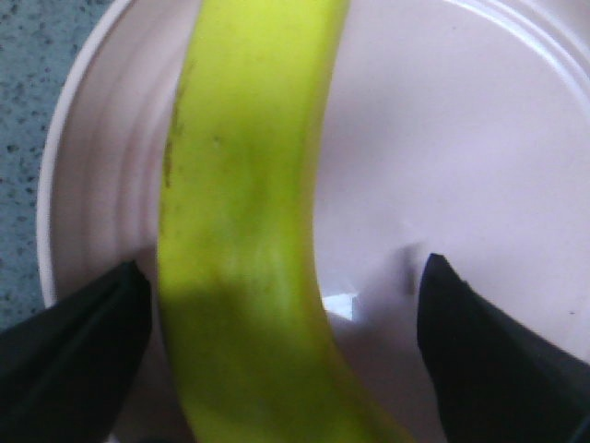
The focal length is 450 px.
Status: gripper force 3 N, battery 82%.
Query: i need the depth for the point at (457, 293)
Report lengths in centimetres.
Result: 9.7
Query: How far away from the viewer does the point at (433, 212) sit (centimetres)?
Result: 14.8
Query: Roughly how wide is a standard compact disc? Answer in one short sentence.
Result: A standard compact disc is about 12 centimetres across.
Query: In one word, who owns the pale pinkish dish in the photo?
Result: Unknown
Query: Check if the plate at (442, 137) is closer to camera than the banana at (249, 231). Return a boolean.
Result: False
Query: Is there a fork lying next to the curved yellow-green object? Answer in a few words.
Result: No, there isn't.
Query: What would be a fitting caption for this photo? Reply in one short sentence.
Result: A gripper's dark fingers reach around a yellow-green banana on a pale pink plate.
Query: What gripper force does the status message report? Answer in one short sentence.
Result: The reported gripper force is 3 N.
